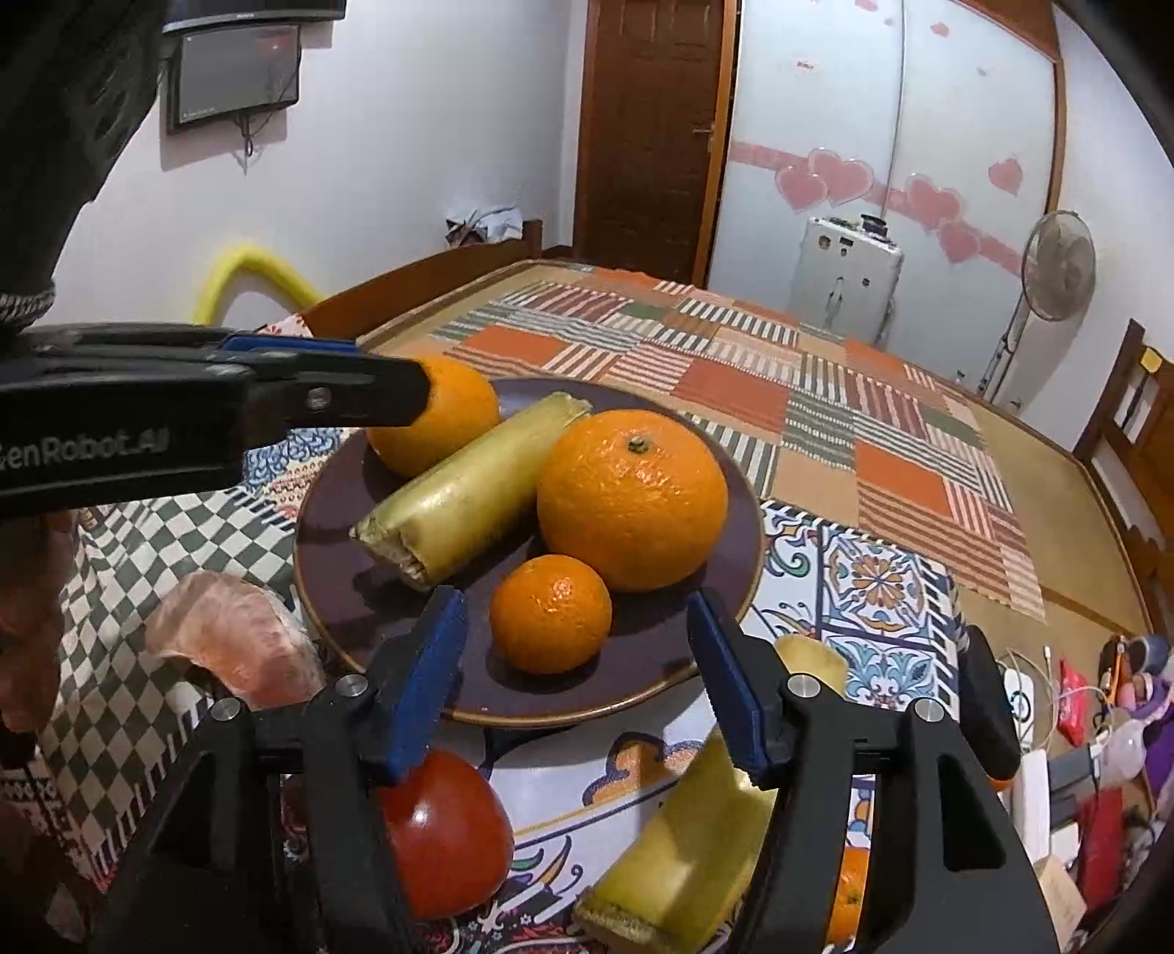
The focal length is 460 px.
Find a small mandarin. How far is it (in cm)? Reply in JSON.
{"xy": [549, 613], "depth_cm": 12.0}
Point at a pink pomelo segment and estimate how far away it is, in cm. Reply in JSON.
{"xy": [227, 640], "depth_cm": 11.7}
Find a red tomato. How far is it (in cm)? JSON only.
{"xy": [447, 837], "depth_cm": 7.3}
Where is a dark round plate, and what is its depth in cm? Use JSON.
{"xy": [345, 587], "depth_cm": 15.3}
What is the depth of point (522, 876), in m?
0.095
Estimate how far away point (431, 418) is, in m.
0.179
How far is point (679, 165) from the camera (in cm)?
200.5
